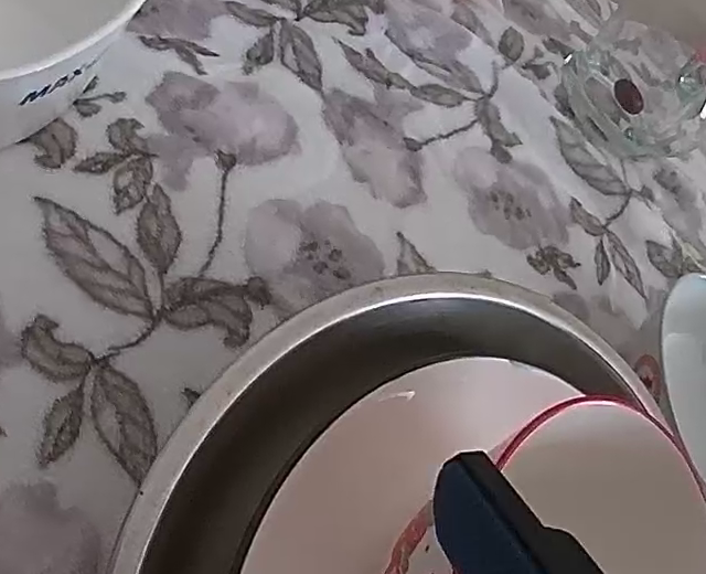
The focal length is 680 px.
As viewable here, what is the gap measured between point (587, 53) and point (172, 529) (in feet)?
1.239

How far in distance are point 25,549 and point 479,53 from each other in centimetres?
33.8

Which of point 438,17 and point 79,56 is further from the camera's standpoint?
point 438,17

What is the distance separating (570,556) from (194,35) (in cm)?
27.8

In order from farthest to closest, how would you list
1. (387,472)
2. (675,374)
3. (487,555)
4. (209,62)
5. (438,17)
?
(438,17)
(675,374)
(209,62)
(387,472)
(487,555)

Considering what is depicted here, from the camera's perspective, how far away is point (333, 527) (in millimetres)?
174

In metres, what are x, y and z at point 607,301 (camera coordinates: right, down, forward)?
(0.140, 0.008, 0.351)

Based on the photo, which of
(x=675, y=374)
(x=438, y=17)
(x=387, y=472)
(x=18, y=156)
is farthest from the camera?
(x=438, y=17)

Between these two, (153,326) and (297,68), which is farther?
(297,68)

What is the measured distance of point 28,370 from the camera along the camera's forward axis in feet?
0.673

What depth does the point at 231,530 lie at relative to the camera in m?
0.159

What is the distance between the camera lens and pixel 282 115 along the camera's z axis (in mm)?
299

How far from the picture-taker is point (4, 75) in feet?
0.583

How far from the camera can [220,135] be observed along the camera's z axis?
0.279m

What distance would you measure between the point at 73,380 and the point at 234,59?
0.170 meters

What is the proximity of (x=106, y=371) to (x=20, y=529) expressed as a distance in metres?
0.062

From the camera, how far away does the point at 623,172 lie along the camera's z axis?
0.409 m

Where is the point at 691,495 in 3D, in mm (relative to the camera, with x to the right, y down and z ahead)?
(111, 63, 189)

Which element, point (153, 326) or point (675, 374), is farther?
point (675, 374)

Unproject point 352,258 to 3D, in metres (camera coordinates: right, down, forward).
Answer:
(0.000, -0.012, 0.284)

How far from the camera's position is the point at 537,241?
0.343 meters

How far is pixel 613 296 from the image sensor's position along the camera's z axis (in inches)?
14.01

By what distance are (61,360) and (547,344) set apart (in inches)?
6.61
